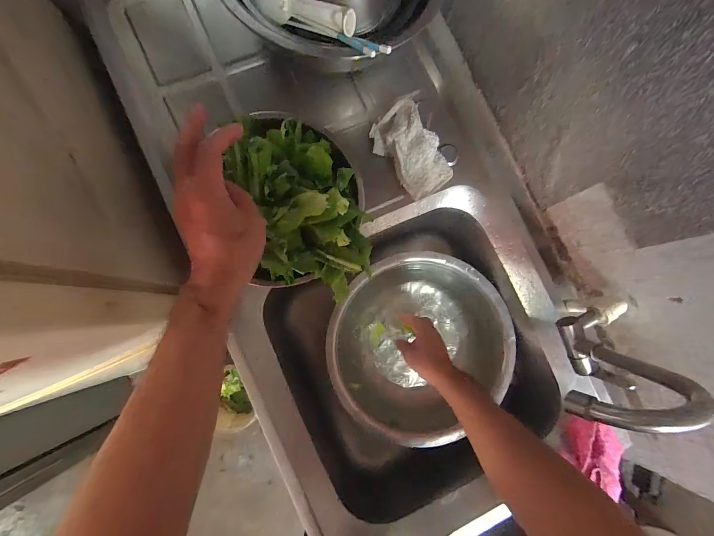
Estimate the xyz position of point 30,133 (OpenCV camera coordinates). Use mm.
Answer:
(-315, -129, 314)

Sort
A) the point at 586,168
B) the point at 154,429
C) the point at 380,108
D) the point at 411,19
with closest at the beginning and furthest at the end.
the point at 154,429
the point at 586,168
the point at 411,19
the point at 380,108

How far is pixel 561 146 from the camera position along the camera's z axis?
0.433 metres

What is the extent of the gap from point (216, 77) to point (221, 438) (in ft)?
3.840

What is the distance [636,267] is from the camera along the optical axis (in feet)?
1.324

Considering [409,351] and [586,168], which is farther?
[409,351]

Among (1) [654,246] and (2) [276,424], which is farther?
(2) [276,424]

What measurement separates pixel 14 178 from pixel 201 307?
200 mm

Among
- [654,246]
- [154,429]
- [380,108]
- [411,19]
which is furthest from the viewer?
[380,108]

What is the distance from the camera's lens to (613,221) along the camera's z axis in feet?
1.328

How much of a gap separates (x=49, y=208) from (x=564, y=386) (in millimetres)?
723

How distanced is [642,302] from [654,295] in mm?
20

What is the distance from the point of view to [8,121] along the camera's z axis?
288 millimetres

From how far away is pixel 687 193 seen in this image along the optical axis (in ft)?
1.038

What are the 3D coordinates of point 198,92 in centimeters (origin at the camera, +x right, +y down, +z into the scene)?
(-24.4, -26.9, 49.6)

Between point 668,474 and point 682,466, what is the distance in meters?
0.041

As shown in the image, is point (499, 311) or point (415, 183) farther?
point (499, 311)

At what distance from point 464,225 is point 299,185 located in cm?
33.0

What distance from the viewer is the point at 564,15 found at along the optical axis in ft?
1.188

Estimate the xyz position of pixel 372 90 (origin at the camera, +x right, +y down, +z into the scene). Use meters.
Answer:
(0.026, -0.297, 0.538)

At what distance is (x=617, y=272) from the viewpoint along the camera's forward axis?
43.1 cm

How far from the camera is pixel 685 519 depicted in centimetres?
116.3

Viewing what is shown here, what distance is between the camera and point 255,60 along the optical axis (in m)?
0.527
